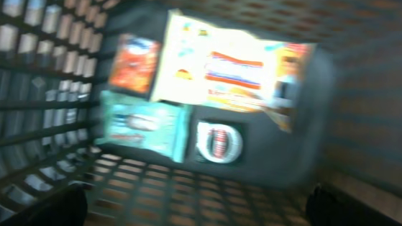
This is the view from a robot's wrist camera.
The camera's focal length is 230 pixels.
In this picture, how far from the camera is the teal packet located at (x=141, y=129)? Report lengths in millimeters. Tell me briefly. The depth is 328 millimeters.
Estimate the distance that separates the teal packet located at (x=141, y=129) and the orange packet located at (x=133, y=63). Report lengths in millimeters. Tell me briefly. Estimated: 93 millimeters.
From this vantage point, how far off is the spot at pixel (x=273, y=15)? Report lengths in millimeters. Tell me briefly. 301 millimeters from the camera.
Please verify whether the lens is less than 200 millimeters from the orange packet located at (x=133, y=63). No.
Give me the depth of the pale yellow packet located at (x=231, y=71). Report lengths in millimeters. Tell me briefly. The depth is 334 millimeters.
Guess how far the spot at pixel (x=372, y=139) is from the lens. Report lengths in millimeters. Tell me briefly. Looks like 280 millimeters.
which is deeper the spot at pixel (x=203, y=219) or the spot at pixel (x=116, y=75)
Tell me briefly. It would be the spot at pixel (x=116, y=75).
